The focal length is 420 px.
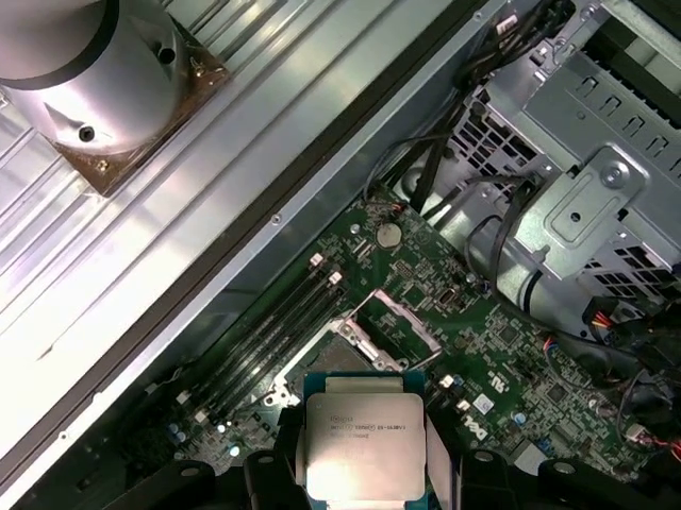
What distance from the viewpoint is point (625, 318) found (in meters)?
0.298

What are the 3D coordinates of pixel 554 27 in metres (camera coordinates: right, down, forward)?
(0.121, -0.131, 0.234)

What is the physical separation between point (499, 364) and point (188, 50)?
37.3 centimetres

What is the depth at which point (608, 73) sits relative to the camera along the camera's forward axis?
264mm

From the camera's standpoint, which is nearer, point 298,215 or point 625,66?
point 298,215

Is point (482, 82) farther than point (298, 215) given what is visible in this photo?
Yes

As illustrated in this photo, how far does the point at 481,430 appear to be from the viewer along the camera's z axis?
0.326 meters

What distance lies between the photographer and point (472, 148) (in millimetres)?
327

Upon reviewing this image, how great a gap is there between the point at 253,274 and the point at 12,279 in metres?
0.243

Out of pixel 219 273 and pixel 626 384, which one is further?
pixel 626 384

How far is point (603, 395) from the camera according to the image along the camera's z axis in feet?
1.059

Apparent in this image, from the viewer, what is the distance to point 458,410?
0.317 meters

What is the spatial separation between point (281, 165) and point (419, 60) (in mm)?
188

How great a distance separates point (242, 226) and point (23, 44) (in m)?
0.194

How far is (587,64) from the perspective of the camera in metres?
0.265

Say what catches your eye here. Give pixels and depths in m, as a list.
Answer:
- open cover (402, 319): 0.335 m
- cpu (362, 442): 0.148 m

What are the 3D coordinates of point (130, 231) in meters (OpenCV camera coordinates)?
(-0.181, -0.025, 0.361)

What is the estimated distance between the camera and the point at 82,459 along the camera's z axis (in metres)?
0.258
